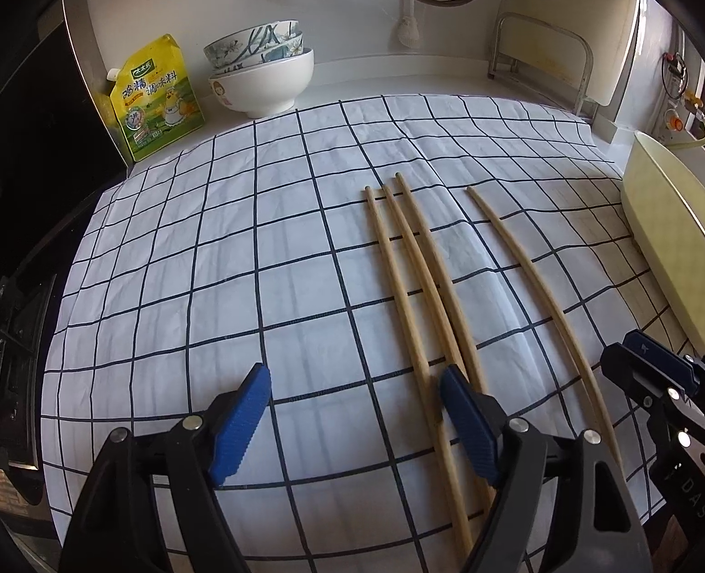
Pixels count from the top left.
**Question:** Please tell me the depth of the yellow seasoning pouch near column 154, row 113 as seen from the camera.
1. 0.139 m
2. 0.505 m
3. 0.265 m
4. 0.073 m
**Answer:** 3

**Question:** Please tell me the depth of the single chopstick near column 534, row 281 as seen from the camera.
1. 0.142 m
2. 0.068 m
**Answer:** 1

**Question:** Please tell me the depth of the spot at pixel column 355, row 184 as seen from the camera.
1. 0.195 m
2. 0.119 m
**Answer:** 1

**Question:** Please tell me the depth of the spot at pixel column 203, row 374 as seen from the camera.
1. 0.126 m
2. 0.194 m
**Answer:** 1

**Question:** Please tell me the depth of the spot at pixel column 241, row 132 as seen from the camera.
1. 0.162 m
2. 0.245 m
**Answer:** 2

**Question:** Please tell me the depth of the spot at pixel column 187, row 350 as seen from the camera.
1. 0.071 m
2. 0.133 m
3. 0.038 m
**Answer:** 2

